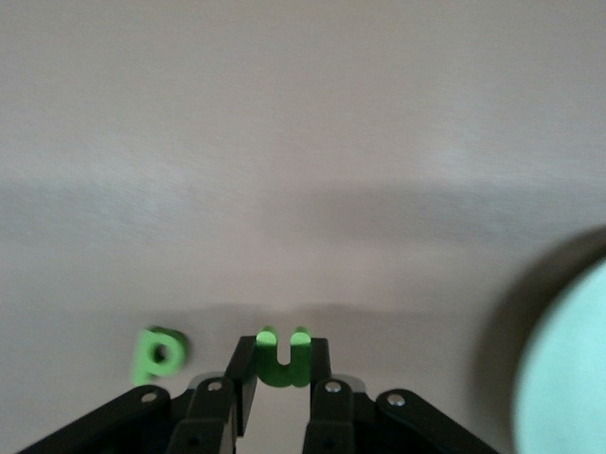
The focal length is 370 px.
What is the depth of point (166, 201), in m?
0.199
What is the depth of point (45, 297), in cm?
20.3
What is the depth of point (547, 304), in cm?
20.5
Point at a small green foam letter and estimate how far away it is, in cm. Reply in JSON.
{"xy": [161, 354], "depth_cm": 20.3}
